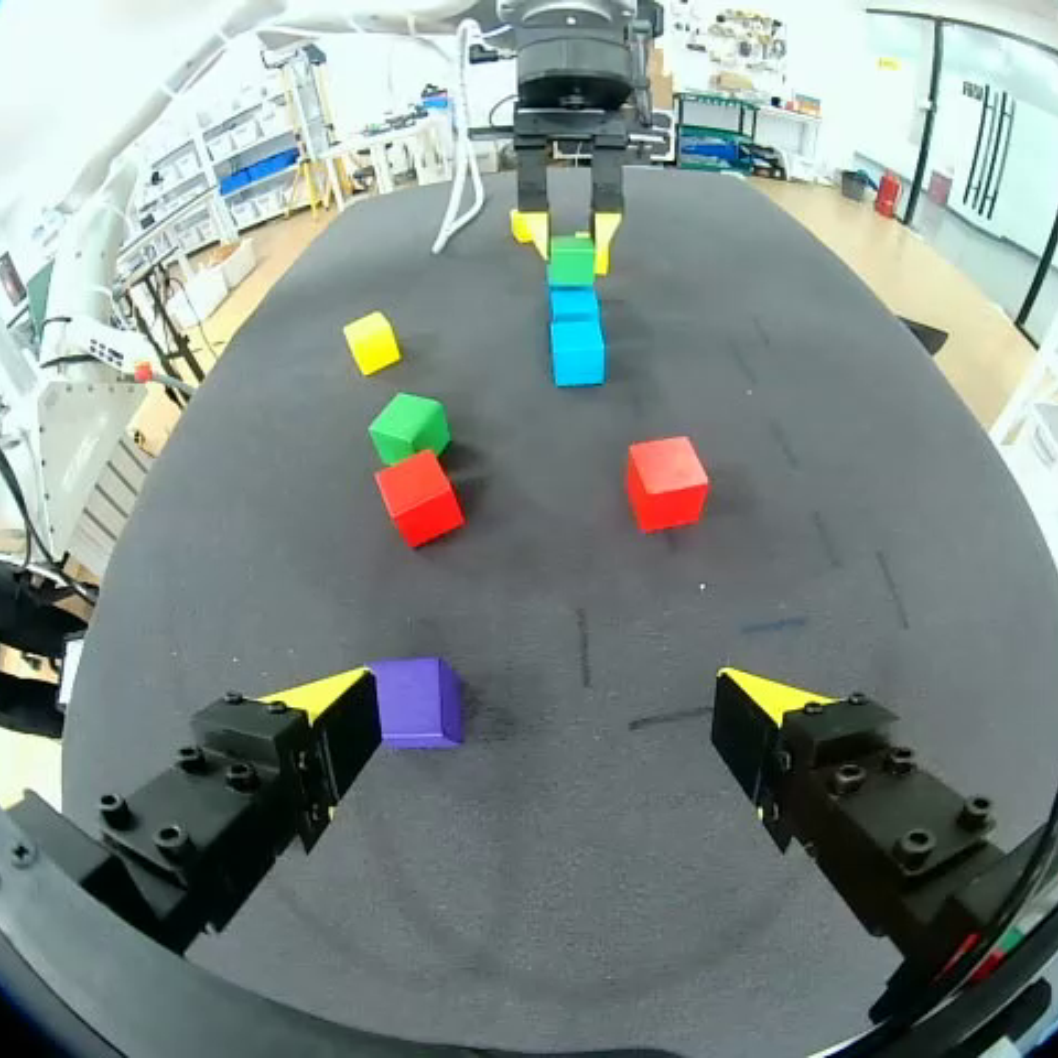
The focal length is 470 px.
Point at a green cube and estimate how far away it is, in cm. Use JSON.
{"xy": [408, 428], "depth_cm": 22.8}
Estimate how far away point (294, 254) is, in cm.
248.2
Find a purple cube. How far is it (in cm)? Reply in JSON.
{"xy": [419, 688], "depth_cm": 15.1}
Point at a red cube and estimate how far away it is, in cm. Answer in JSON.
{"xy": [668, 486], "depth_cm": 19.9}
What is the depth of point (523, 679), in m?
0.183
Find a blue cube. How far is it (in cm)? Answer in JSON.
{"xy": [576, 340], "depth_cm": 26.6}
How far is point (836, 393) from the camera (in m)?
0.277
